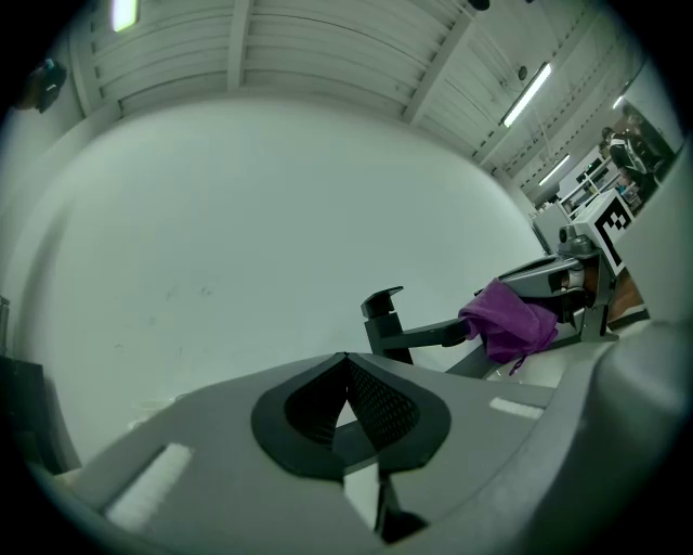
How far from the camera would you say the faucet @ (384, 320) is? Use m.

0.228 m

Determine whether the surface at (393, 131) or the surface at (269, 237) is closer to the camera.

The surface at (269, 237)

dist the faucet @ (384, 320) to the surface at (468, 152)? Use m.

3.951 m

